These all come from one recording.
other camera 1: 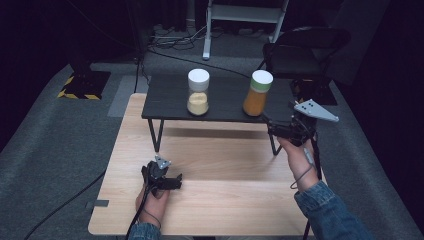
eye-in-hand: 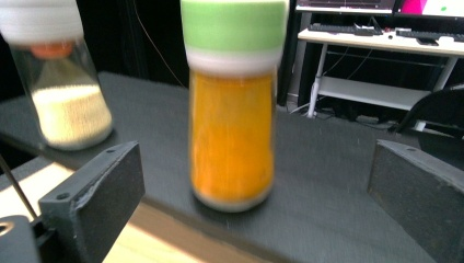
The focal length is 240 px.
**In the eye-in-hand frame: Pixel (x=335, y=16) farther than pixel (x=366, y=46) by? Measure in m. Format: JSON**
{"estimate_m": 0.51}

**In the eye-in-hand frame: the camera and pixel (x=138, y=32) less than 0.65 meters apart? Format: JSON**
{"estimate": false}

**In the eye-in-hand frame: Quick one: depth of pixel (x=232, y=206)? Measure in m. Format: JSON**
{"estimate_m": 0.19}

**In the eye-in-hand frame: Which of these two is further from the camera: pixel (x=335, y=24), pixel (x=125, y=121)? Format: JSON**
{"estimate": "pixel (x=335, y=24)"}

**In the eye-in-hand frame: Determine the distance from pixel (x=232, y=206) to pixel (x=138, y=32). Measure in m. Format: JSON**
{"estimate_m": 1.47}

